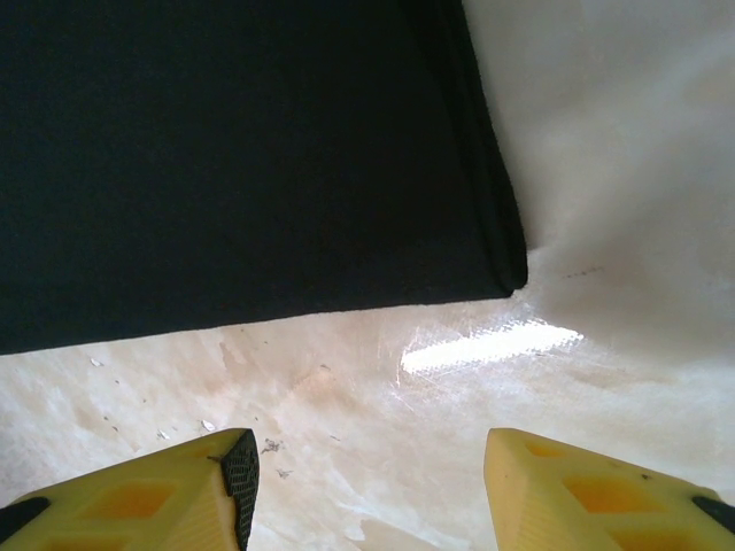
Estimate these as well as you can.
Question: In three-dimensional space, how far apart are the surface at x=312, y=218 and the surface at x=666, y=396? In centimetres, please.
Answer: ~9.7 centimetres.

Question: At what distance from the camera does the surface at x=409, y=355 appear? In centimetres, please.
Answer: ~13.3 centimetres.

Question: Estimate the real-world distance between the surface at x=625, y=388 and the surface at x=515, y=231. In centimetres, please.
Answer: ~4.6 centimetres.

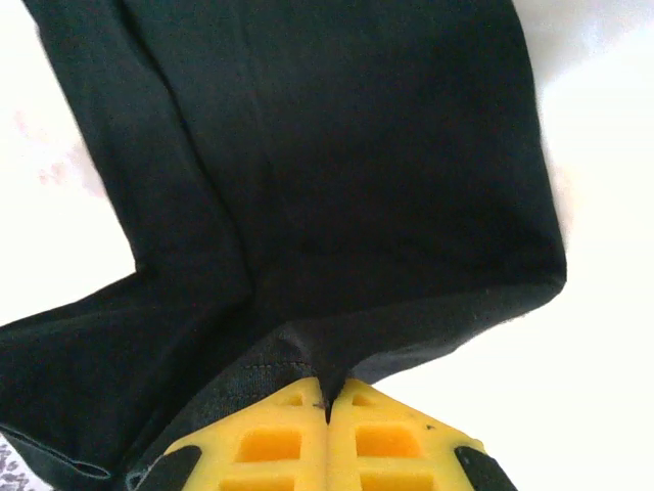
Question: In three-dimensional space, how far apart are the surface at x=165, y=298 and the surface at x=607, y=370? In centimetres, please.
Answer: ~23.7 centimetres.

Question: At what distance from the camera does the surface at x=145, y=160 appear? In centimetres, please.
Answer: ~25.3 centimetres.

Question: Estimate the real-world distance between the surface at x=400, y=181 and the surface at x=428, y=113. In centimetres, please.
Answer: ~3.1 centimetres.

